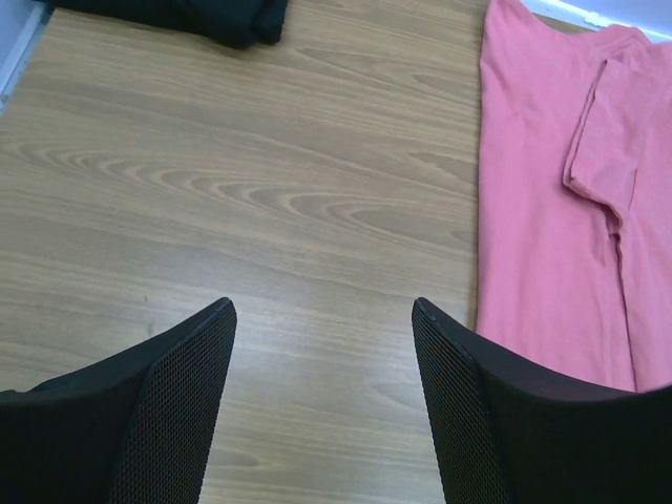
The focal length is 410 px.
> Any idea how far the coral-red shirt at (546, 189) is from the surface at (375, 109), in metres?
0.190 m.
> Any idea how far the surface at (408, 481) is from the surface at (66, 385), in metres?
0.303 m.
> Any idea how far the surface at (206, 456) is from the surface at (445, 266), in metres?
0.293 m.
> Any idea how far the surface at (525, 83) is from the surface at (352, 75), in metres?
0.192 m.
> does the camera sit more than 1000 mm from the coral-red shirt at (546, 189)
No.
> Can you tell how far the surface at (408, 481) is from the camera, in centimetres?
31.6 cm.
